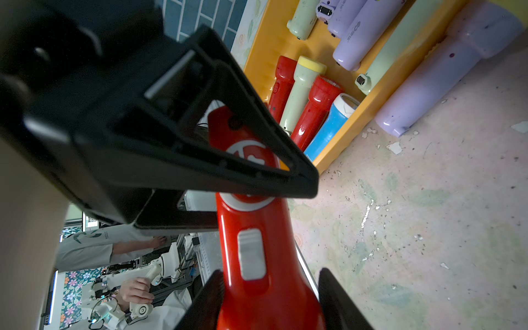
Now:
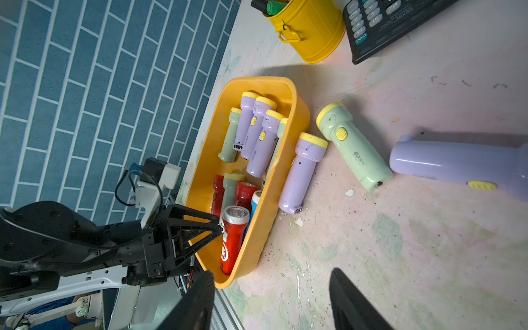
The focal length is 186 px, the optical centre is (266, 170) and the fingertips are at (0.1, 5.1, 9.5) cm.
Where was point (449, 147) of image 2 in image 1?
out of view
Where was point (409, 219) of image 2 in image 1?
out of view
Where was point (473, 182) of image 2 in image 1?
out of view
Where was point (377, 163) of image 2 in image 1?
out of view
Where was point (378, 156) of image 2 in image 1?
out of view
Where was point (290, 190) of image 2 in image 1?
[409, 102]
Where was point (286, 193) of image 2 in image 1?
[397, 104]
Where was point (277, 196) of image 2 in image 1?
[379, 106]
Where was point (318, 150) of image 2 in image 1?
[509, 32]
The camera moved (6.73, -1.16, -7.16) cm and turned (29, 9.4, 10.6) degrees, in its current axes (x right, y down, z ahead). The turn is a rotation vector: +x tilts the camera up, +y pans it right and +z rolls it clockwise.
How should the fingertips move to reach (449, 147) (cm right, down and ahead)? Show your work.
Match in image 1: out of view, so can't triangulate
Depth by eye: about 18.2 cm
Right of the camera = (x - centre x) * depth / focal length = (449 - 266) * 18.2 / 186 = 17.9 cm
Down from the camera = (y - centre y) * depth / focal length = (147 - 170) * 18.2 / 186 = -2.3 cm
From the fingertips = (right, down, depth) - fingertips = (17.9, -2.3, 18.2) - (0.1, 5.1, 9.5) = (17.8, -7.4, 8.7) cm
Would closing now pinch that exact spot? no
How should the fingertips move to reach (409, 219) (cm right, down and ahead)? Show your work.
Match in image 1: out of view, so can't triangulate
Depth by eye: about 21.6 cm
Right of the camera: about 16.6 cm
Down from the camera: about 5.2 cm
From the fingertips = (right, down, depth) - fingertips = (16.6, 5.2, 21.6) - (0.1, 5.1, 9.5) = (16.5, 0.1, 12.1) cm
Would closing now pinch that exact spot? no
